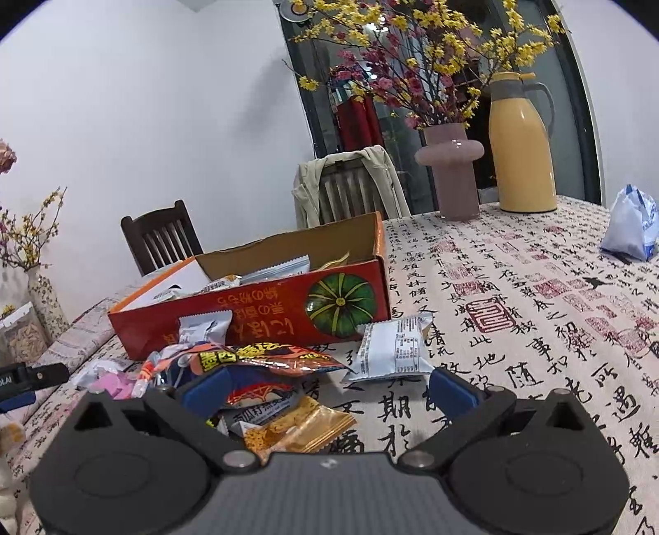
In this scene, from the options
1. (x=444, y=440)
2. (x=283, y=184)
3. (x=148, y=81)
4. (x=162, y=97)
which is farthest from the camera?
(x=283, y=184)

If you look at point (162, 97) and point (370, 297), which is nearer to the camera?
point (370, 297)

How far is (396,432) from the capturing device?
6.40 inches

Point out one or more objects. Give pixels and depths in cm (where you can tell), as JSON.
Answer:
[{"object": "calligraphy tablecloth", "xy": [535, 312], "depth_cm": 22.6}, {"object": "pink vase", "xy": [451, 173], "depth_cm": 54.5}, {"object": "yellow jug", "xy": [521, 144], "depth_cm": 47.5}, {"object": "blue-white bag", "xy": [630, 222]}]

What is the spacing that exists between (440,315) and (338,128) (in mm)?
1480

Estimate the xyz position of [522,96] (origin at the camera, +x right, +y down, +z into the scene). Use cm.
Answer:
(40.1, -41.8, 44.0)

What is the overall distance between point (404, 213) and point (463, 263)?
109.6 cm

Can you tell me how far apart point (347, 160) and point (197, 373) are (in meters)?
1.397

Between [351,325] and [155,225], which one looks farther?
[155,225]

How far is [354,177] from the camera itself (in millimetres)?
1397

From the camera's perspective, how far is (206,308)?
0.880 ft

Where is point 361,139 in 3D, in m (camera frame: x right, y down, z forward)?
(0.153, -0.792, 1.392)

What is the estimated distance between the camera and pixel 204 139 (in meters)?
1.545

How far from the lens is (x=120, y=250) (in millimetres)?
883

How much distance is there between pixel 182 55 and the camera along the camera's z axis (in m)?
1.271

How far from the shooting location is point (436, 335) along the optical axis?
242 millimetres

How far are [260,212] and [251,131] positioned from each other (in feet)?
1.825

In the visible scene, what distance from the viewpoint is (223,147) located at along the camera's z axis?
1.714 m
